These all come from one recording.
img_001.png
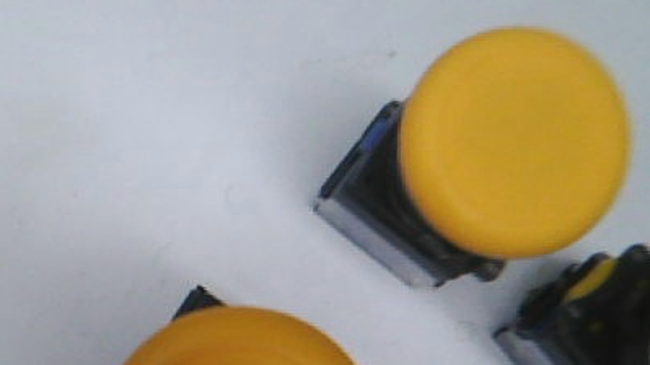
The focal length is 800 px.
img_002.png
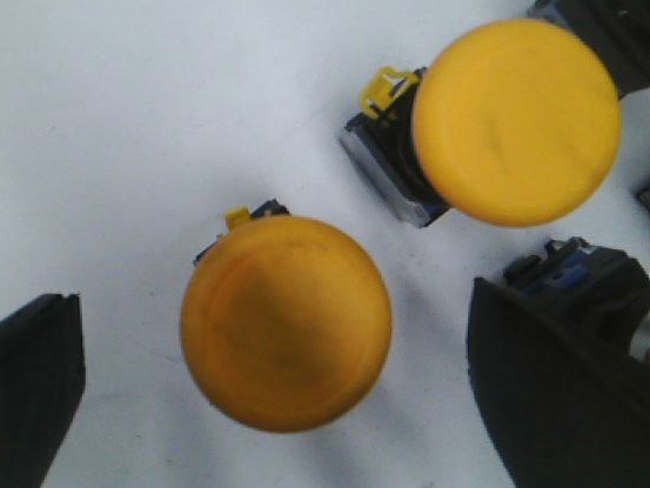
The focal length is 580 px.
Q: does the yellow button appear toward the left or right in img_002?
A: right
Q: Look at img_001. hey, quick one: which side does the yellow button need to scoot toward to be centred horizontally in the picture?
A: left
